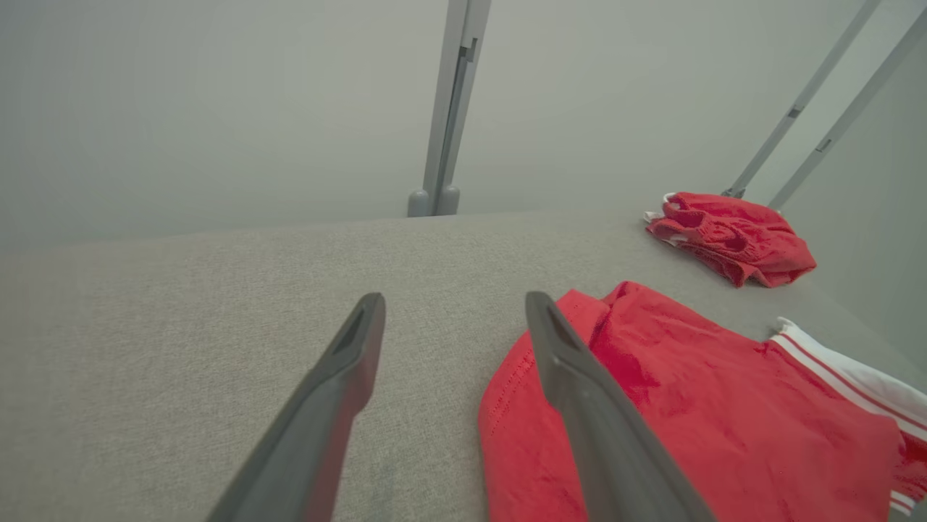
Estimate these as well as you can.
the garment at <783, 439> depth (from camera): 9.1 in
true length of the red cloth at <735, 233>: 7.3 in
